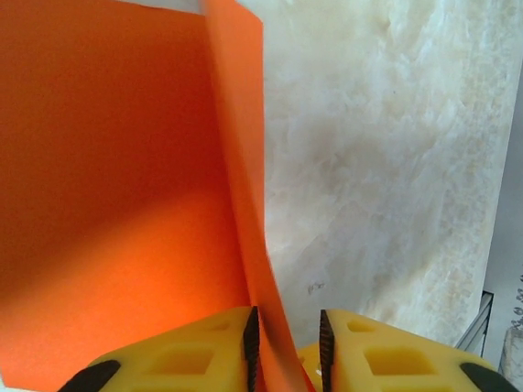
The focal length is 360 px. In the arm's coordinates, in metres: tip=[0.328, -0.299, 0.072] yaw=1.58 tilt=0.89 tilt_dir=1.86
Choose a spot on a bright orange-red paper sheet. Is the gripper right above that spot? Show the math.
Bright orange-red paper sheet: at (133, 235)
Spot straight below the gripper: (174, 266)
Error right in the picture ≈ -0.014 m
Error up in the picture ≈ 0.015 m
Picture right, in the arm's axes = (cos(yaw), sin(yaw)) = (cos(1.58), sin(1.58)) = (-0.009, 1.000)
Picture up, in the arm's axes = (-sin(yaw), cos(yaw)) = (-1.000, -0.009)
Move = error right · picture right + error up · picture up = -0.014 · (-0.009, 1.000) + 0.015 · (-1.000, -0.009) = (-0.015, -0.014) m
Goal = tip + move = (0.328, -0.299) + (-0.015, -0.014) = (0.313, -0.313) m
Distance to move = √((-0.015)² + (-0.014)²) = 0.021 m
Lined up (within 0.02 m)? 0.021 ≥ 0.02, so no
